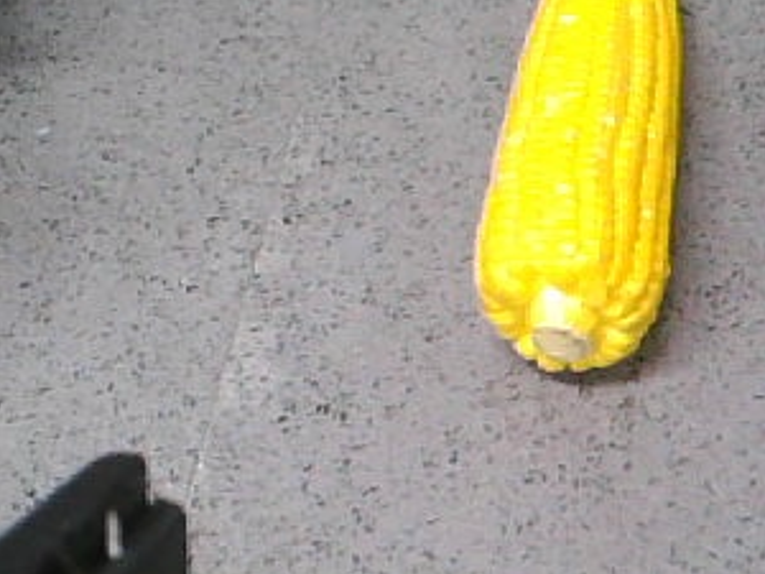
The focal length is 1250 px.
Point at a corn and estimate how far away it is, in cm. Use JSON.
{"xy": [580, 200], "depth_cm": 31.4}
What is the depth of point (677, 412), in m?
0.328
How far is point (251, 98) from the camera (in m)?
0.407
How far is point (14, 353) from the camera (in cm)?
34.6
